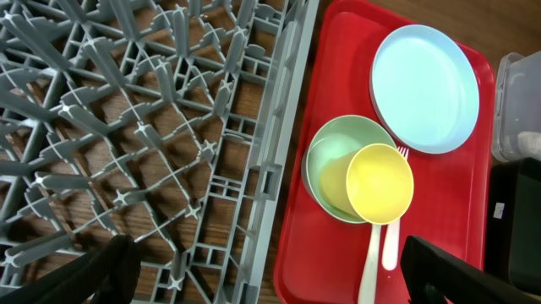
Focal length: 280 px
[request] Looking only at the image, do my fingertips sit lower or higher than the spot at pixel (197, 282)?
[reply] higher
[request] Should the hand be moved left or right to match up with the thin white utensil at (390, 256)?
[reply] right
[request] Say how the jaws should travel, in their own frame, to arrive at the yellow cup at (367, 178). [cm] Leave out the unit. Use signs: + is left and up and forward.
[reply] (-11.3, -9.6, 20.3)
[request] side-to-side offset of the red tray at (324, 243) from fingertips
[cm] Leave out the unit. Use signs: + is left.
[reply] -6.5
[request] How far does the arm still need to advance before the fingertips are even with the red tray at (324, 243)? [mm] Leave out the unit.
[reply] 179
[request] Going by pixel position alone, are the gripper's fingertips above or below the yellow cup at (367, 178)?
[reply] below
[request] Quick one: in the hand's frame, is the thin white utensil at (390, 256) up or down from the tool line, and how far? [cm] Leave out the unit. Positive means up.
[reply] -19.8
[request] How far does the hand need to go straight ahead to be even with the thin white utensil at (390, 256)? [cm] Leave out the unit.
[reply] 18.2
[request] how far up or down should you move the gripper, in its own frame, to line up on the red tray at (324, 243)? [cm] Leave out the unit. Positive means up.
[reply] -17.3
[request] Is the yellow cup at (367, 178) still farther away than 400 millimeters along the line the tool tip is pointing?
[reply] no
